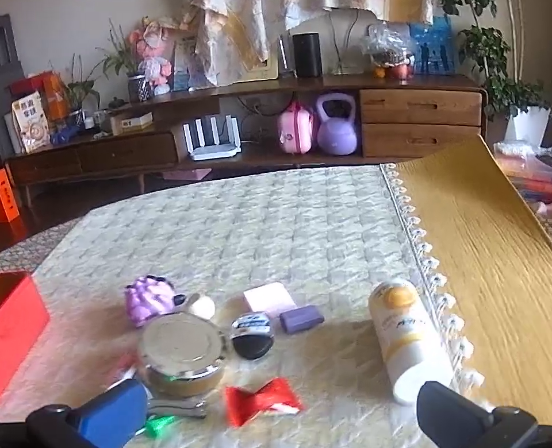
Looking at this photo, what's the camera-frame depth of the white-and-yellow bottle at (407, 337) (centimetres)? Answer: 29.3 cm, roughly.
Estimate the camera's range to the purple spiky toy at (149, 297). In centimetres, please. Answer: 38.8 cm from the camera.
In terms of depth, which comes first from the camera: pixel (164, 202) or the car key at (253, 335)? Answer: The car key at (253, 335).
